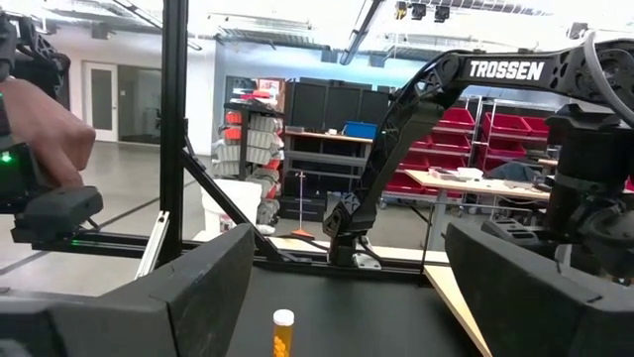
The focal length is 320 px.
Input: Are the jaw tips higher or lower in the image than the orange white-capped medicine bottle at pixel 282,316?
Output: Higher.
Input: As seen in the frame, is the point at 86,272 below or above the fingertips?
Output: Below.
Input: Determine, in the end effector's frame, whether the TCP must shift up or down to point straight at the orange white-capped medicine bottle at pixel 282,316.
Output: Down.
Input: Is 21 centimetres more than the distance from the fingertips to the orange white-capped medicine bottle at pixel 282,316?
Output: No.
